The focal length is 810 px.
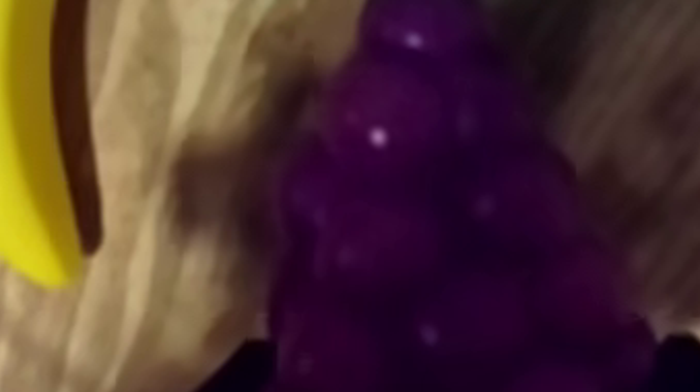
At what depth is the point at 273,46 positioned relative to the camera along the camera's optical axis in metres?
0.159

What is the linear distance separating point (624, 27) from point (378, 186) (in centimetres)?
6.3

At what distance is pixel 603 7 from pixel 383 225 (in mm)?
65

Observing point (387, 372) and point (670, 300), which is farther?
point (670, 300)

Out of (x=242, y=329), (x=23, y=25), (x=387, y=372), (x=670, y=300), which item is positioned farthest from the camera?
(x=242, y=329)

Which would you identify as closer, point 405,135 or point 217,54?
point 405,135

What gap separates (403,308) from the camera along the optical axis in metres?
0.114

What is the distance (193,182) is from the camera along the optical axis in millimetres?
172

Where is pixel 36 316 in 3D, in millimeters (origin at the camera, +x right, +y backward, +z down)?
(-80, -190, 30)

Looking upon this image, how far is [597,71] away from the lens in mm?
149

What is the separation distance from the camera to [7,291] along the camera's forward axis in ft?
0.620

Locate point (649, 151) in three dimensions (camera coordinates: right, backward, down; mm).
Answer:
(59, -152, -9)

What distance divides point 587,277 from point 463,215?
0.021 meters

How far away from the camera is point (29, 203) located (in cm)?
15.3

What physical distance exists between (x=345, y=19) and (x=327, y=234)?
2.08 inches

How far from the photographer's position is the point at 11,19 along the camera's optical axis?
0.134 metres

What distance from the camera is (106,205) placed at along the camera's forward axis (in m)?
0.177

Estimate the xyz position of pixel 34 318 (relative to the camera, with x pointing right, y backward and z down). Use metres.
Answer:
(-0.080, -0.190, 0.030)

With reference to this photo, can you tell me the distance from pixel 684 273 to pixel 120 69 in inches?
4.98

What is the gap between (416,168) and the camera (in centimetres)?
11.9

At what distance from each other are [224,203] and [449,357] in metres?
0.076

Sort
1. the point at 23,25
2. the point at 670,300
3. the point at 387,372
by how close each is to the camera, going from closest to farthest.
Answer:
the point at 387,372 < the point at 23,25 < the point at 670,300
